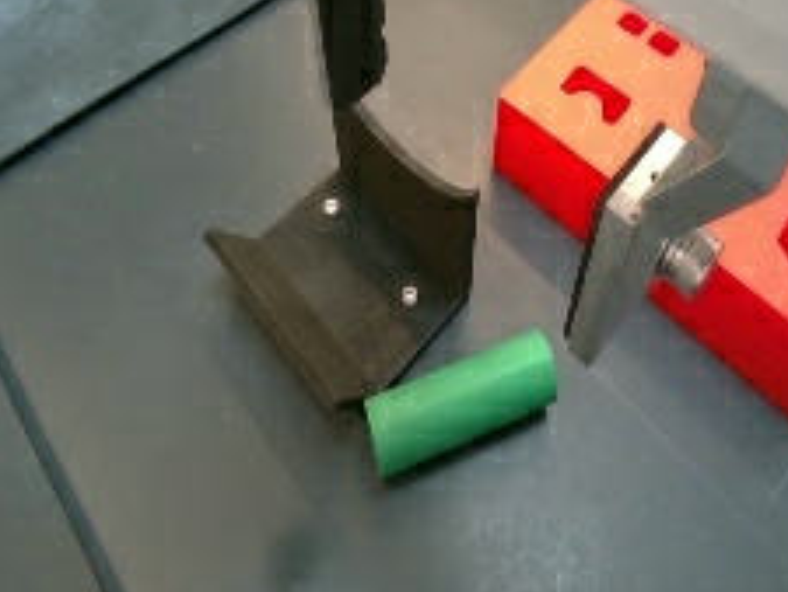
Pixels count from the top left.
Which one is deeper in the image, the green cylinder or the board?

board

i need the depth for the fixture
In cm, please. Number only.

34.9

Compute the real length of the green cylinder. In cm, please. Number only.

10.1

